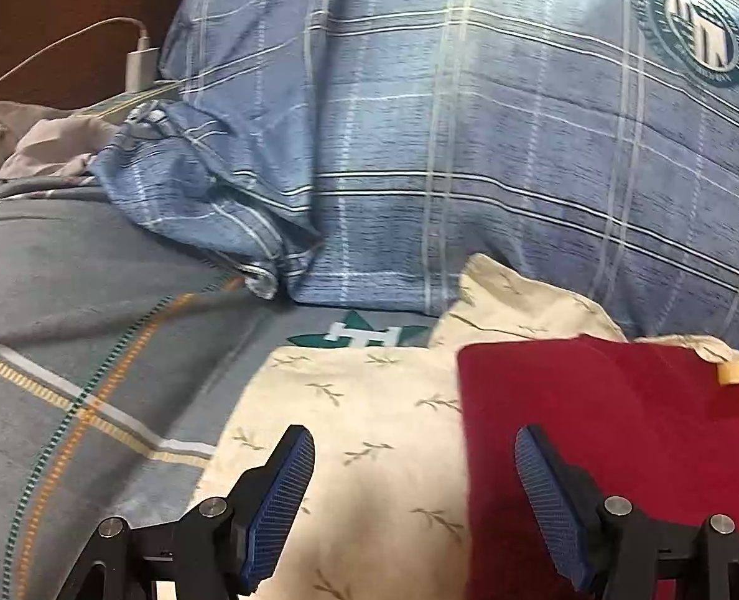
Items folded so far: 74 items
How far is it from the cream leaf-print cloth seen at (379, 404) over to the big blue plaid pillow seen at (534, 124)? Measure in inches.

9.1 in

How far apart, point to point, are the spot at (654, 420) and the spot at (580, 49)? Measure in inches.

11.0 in

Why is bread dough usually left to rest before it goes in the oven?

Resting gives the yeast time to produce gas, which makes the dough rise.

How far does the camera sit from the spot at (135, 298)? Measure in inches.

8.4 in

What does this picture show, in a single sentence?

It shows a two-fingered gripper over cream and red cloths lying on grey striped fabric, with a blue plaid pillow-like item behind them.

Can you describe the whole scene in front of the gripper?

A large blue plaid item like a pillow sits at the back, on a grey fabric surface with coloured stripes that looks like a bed. In front of it lie a cream cloth with a small leaf print and a dark red cloth, with two black gripper fingers near the bottom of the view. At the upper left there is a small white object with a cable attached, near some crumpled beige fabric.

I wonder if the cream leaf-print cloth seen at (379, 404) is further away from the camera than the big blue plaid pillow seen at (534, 124).

no

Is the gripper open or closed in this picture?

The gripper is open, with a clear gap between its two fingers.

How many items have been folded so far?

So far, 74 items have been folded.

